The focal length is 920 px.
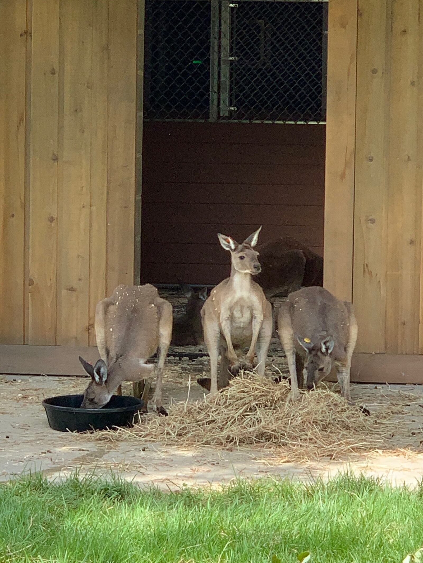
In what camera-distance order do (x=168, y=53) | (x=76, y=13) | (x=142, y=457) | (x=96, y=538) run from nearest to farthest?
(x=96, y=538) < (x=142, y=457) < (x=76, y=13) < (x=168, y=53)

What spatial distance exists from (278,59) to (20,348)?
6793 millimetres

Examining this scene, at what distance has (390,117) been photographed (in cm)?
728

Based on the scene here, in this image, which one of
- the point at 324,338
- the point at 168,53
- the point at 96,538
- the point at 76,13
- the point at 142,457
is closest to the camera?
the point at 96,538

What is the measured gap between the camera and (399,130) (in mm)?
7270

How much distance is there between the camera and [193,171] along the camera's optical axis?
13727 mm

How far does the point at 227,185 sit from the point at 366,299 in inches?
264

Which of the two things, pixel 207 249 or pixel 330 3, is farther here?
pixel 207 249

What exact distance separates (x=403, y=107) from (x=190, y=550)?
16.4 feet

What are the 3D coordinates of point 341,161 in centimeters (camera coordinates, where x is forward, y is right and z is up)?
(730, 103, 95)

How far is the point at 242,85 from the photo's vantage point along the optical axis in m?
12.9

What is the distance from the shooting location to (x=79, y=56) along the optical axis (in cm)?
745

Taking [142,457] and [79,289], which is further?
[79,289]

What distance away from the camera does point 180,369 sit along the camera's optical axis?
797cm

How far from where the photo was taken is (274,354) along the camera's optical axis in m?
8.91

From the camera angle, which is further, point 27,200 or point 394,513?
point 27,200

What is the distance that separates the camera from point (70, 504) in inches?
145

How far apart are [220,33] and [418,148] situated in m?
6.02

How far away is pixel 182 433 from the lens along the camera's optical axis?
542 centimetres

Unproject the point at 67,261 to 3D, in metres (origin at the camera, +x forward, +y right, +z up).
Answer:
(7.50, -1.17, 0.16)

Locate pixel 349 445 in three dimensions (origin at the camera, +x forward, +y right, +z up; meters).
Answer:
(5.16, 0.77, -0.92)

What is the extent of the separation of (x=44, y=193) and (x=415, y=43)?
3.20 metres

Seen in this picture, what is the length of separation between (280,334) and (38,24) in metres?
3.22
